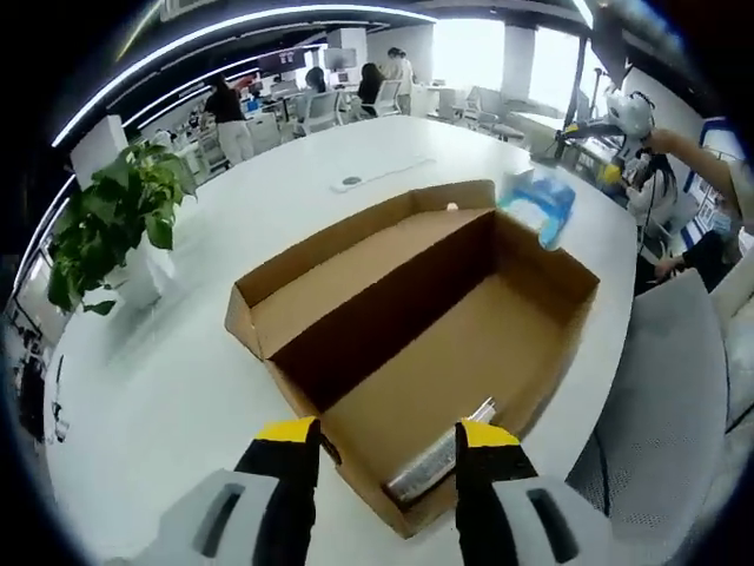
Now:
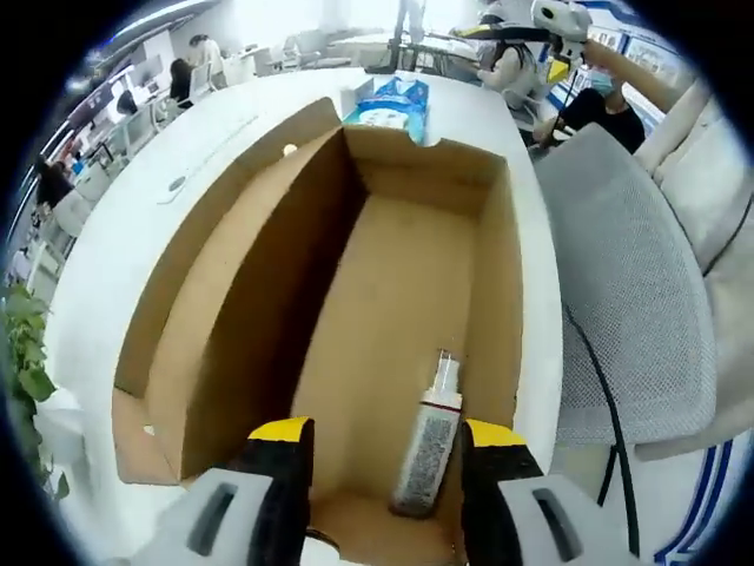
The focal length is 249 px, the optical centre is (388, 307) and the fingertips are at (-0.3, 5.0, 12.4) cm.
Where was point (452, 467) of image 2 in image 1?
[451, 474]
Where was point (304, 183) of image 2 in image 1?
[446, 246]
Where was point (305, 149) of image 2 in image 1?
[461, 214]
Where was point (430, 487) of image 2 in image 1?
[422, 483]
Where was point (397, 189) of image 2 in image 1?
[514, 276]
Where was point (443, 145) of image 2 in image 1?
[559, 253]
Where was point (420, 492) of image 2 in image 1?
[411, 483]
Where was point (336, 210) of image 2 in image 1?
[459, 275]
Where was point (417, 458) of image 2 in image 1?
[427, 457]
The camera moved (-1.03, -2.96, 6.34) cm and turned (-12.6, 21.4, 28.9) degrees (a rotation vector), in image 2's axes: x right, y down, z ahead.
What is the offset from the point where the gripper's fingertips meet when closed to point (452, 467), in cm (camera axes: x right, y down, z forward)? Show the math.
Same point in image 1: (451, 474)
Lens distortion: noticeable, but triangulation still works here
Corrected for the turn = (451, 474) rotated by (12.6, -21.4, -28.9) degrees = (407, 377)
Shift in y = 377 - 467 = -90 px
Pixels from centre = 377 - 307 = 70 px
Depth = (focal length * move down - pixels from centre * move ahead) / shift = (249 * (-2.96) - 70 * 6.34) / (-90) = (-737.04 - 443.8) / (-90) = -1180.84 / (-90) = 13.1 cm
Right of the camera ≈ 4.1 cm
Down from the camera ≈ 10.2 cm
From the fingertips = (right, down, depth) - fingertips = (4.1, 10.2, 13.1) - (-0.3, 5.0, 12.4) = (4.4, 5.2, 0.7) cm
Between the fingers? no
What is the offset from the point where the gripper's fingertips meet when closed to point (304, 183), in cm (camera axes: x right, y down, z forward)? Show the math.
Same point in image 1: (446, 246)
Lens distortion: too large to triangulate
Estimated depth ≈ 15.9 cm
Right of the camera ≈ -6.2 cm
Down from the camera ≈ -9.2 cm
From the fingertips = (right, down, depth) - fingertips = (-6.2, -9.2, 15.9) - (-0.3, 5.0, 12.4) = (-5.9, -14.2, 3.5) cm
Between the fingers? no
